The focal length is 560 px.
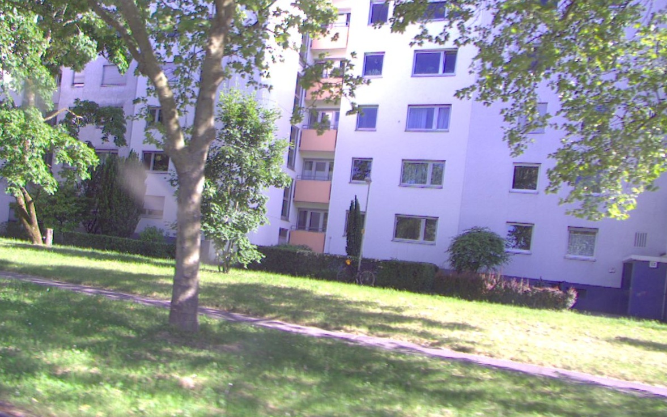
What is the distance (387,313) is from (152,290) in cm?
633

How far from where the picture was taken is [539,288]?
24.3 meters

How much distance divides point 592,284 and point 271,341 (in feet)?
69.7

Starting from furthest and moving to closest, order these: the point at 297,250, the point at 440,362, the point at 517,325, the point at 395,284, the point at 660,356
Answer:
the point at 297,250
the point at 395,284
the point at 517,325
the point at 660,356
the point at 440,362

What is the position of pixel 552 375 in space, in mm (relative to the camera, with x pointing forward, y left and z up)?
(10388, -3948, -2932)

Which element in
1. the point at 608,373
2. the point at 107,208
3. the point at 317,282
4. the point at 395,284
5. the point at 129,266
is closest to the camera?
the point at 608,373

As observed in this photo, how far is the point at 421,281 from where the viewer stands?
931 inches

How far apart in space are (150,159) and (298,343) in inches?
1141

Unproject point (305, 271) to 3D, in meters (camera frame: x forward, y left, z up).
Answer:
(25.54, 1.31, -2.78)

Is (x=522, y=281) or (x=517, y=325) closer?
(x=517, y=325)

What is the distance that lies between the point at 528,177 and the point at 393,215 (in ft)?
26.1

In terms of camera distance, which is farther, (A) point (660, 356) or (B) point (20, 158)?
(B) point (20, 158)

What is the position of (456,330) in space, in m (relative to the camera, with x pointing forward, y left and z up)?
(13.68, -2.94, -2.83)

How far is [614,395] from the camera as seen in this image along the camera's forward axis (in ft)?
28.7

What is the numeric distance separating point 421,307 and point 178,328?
9913 mm

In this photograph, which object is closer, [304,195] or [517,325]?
[517,325]

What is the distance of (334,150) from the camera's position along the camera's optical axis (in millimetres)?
31148

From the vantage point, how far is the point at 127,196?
30666mm

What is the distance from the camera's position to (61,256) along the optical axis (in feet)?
66.4

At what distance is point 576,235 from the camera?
26.9m

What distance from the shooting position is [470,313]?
16749 mm

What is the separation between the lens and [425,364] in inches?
356

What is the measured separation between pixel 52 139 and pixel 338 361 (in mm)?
19408
